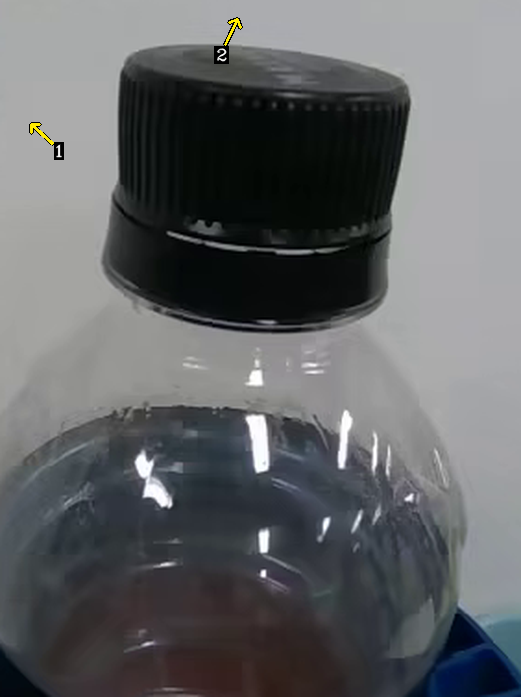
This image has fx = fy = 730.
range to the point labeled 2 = 21 centimeters
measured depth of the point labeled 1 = 20 centimeters
